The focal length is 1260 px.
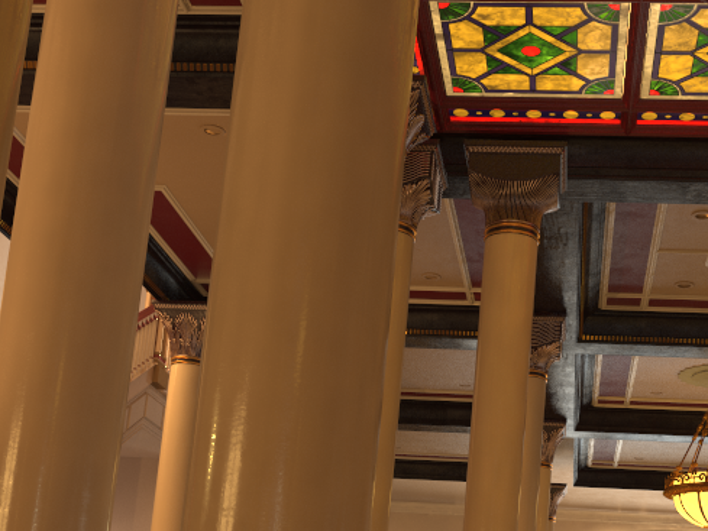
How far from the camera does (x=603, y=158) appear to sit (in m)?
8.78

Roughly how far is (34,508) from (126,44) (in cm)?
127

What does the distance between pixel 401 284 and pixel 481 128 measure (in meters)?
1.25

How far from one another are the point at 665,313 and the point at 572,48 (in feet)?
16.0

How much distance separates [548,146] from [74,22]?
5126 mm

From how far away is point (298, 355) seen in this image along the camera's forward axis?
2.26 meters

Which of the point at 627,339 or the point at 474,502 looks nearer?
the point at 474,502

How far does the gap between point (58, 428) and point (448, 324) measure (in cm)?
944

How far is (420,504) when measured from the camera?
79.1 ft

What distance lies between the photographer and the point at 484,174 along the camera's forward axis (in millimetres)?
8344

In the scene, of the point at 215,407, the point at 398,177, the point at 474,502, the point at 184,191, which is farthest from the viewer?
the point at 184,191

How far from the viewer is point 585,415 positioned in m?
15.7

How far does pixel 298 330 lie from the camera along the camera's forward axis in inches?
89.8

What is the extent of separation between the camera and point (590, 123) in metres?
8.65

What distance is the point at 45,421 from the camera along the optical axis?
3.20m

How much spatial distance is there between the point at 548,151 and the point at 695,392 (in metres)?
7.31

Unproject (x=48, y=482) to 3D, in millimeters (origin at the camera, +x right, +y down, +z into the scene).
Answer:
(-750, 540, 3150)

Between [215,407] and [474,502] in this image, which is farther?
[474,502]

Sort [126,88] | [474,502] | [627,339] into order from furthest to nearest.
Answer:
[627,339], [474,502], [126,88]

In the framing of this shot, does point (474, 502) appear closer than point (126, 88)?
No

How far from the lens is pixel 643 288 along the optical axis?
11540mm

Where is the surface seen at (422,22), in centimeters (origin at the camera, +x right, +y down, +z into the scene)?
(39, -138, 762)

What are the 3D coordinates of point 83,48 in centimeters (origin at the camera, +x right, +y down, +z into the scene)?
(-71, -55, 355)
